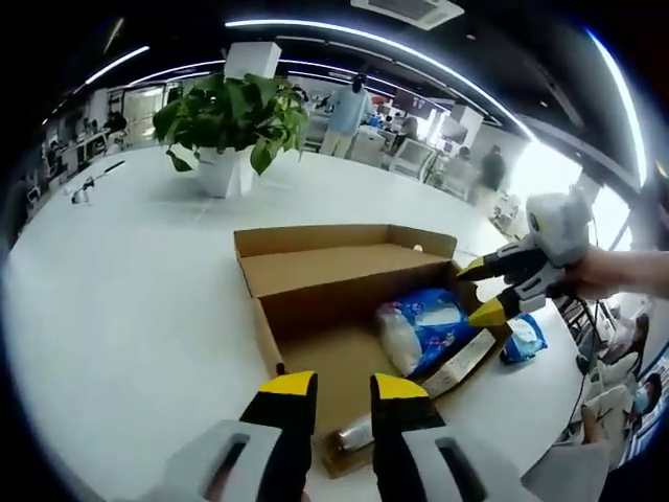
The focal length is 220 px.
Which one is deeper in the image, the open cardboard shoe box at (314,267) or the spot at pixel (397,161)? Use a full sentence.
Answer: For the spot at pixel (397,161) versus the open cardboard shoe box at (314,267), the deeper object is the spot at pixel (397,161).
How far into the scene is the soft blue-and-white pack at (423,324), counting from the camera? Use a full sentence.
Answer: The soft blue-and-white pack at (423,324) lies at roughly 25.2cm from the camera.
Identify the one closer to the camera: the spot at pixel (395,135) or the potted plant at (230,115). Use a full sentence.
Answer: Comparing the spot at pixel (395,135) and the potted plant at (230,115), the smaller distance from the camera belongs to the potted plant at (230,115).
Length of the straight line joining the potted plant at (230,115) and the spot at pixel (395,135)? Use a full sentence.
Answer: The estimated distance from the spot at pixel (395,135) to the potted plant at (230,115) is 291.3cm.
